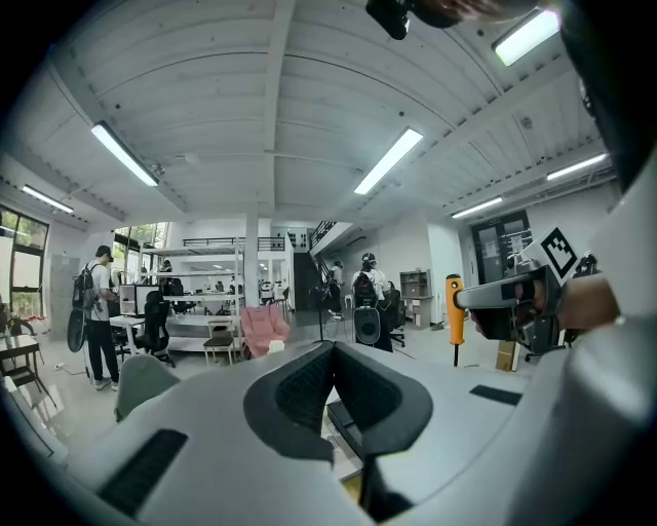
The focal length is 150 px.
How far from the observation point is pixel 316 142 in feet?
5.350

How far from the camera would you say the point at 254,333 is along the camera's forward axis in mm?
1964

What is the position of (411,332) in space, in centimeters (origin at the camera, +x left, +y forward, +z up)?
(-169.7, 302.8, -144.5)

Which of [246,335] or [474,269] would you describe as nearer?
[246,335]

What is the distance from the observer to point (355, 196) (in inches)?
118.07

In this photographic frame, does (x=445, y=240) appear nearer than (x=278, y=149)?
No

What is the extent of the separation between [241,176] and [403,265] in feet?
13.427

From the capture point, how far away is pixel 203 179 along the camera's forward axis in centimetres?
189.3

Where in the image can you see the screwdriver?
(455, 307)

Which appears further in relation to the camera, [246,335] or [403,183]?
[403,183]

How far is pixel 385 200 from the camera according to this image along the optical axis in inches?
115.44

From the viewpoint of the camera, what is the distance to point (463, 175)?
2093 mm

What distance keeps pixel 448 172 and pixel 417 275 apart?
93.68 inches

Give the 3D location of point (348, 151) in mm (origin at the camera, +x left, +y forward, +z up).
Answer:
(-211, 1811, 1532)

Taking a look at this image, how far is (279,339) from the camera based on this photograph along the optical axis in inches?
79.05

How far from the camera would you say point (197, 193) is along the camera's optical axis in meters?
2.192

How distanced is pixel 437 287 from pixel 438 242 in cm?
107.9

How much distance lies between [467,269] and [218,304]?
7483 mm
